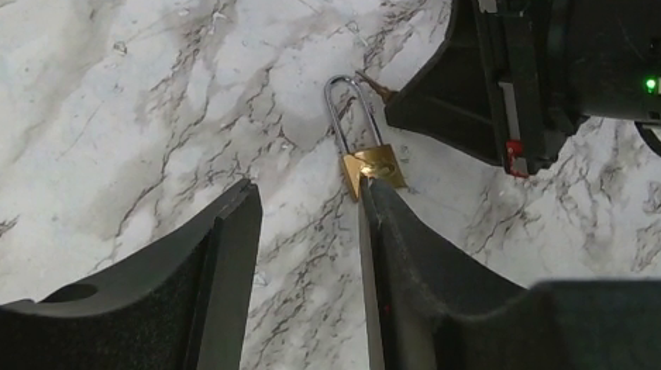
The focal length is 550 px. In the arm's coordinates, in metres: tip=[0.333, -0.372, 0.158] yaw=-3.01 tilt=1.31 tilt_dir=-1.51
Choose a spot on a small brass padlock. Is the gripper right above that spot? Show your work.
Small brass padlock: at (375, 162)
Where the gripper would land: (252, 275)
Error right in the picture ≈ 0.062 m
Error up in the picture ≈ 0.059 m
Picture right, in the arm's axes = (cos(yaw), sin(yaw)) = (cos(-3.01), sin(-3.01)) = (-0.991, -0.131)
Picture up, in the arm's axes = (-sin(yaw), cos(yaw)) = (0.131, -0.991)
Move = error right × picture right + error up × picture up = 0.062 × (-0.991, -0.131) + 0.059 × (0.131, -0.991) = (-0.054, -0.067) m
Goal = tip + move = (0.333, -0.372) + (-0.054, -0.067) = (0.279, -0.439) m
Distance to move = √((-0.054)² + (-0.067)²) = 0.086 m
Lined up (within 0.02 m)? 0.086 ≥ 0.02, so no
